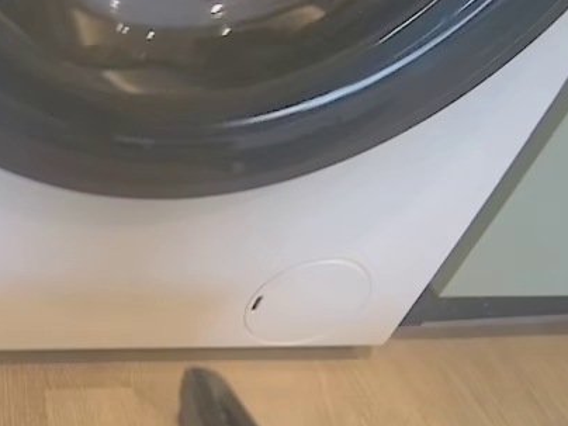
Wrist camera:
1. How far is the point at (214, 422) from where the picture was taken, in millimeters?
90 mm
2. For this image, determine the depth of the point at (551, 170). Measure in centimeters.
65.3 cm
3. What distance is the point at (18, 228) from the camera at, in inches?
18.9 in
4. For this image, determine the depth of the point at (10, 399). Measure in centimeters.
55.7 cm
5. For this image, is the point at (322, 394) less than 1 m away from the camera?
yes
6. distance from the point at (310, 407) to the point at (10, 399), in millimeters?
281 mm
